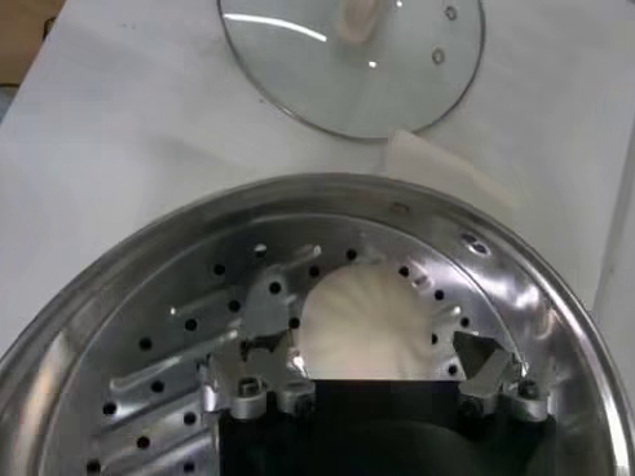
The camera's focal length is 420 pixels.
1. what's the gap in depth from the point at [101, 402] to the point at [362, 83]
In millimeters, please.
196 mm.
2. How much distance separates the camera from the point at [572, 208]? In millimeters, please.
449 mm.
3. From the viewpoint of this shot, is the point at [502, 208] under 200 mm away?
No.
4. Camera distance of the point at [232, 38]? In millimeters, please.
408 mm.
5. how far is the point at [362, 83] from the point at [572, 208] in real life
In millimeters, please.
270 mm.
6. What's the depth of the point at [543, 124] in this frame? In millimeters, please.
453 mm.
